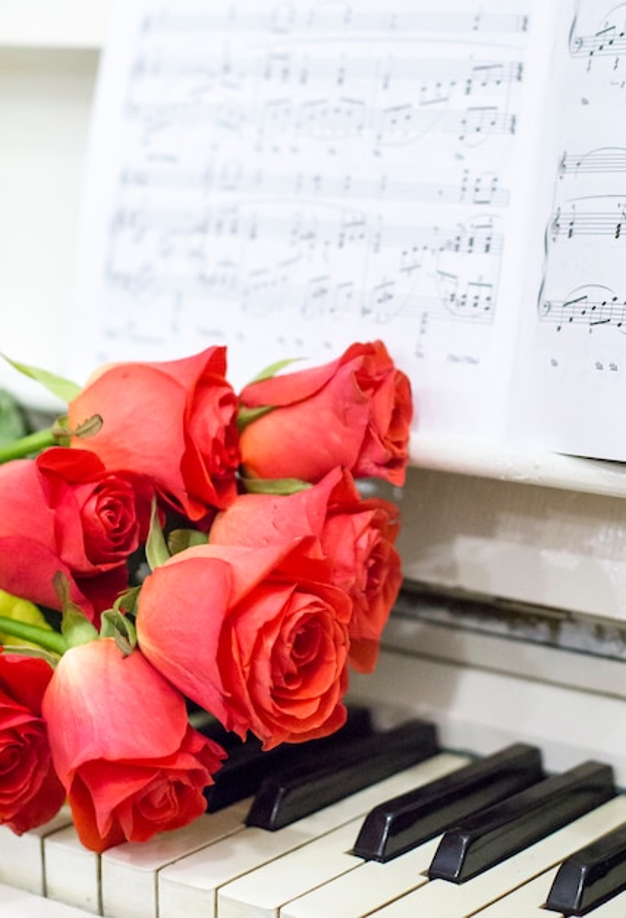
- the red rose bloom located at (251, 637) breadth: 6.0 centimeters
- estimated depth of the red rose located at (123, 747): 61.5 centimeters
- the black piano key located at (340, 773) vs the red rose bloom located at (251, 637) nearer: the red rose bloom
